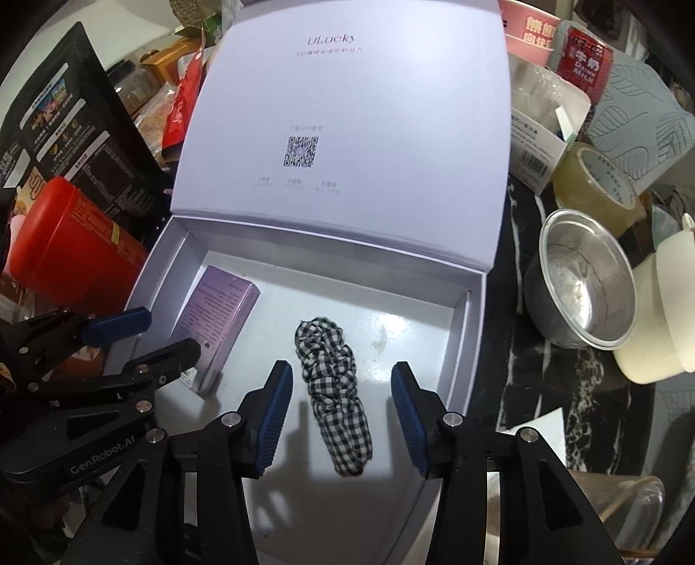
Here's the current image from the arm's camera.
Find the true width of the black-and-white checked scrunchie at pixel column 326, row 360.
Maybe 2.6 centimetres.
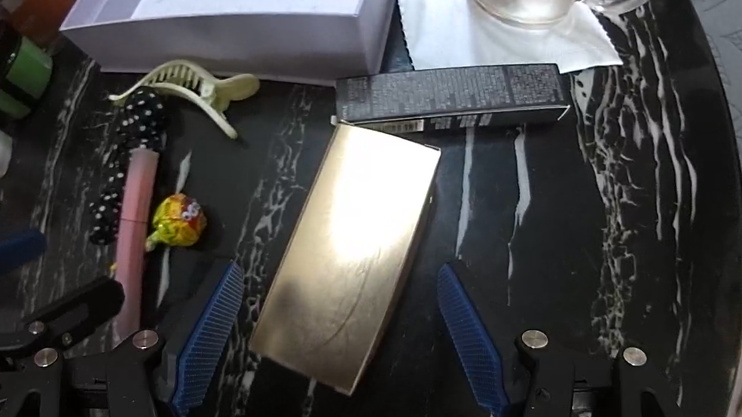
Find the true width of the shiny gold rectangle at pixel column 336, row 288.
Maybe 4.4 centimetres.
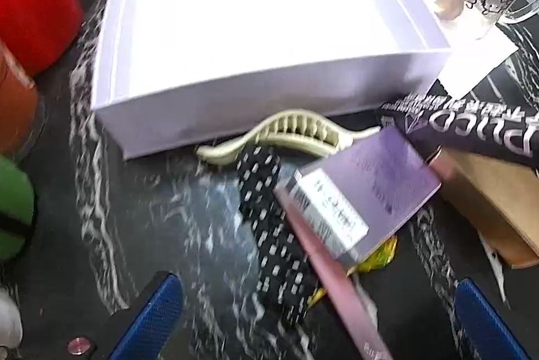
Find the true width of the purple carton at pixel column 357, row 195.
Maybe 4.9 centimetres.
